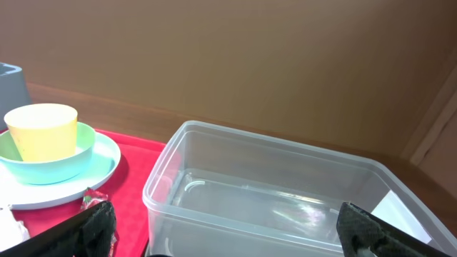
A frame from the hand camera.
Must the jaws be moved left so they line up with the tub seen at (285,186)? nope
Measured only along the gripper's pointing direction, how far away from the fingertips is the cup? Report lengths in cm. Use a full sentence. Along where the gripper points, the separation between its tips and the cup is 18.6 cm.
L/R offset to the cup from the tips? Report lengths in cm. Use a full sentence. The lateral offset of the cup from the gripper fingertips is 22.9 cm to the left.
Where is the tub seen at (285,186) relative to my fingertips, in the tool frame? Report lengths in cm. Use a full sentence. Measured from the fingertips in the end effector's frame, the tub seen at (285,186) lies 9.8 cm to the right, 17.9 cm down and 24.0 cm forward.
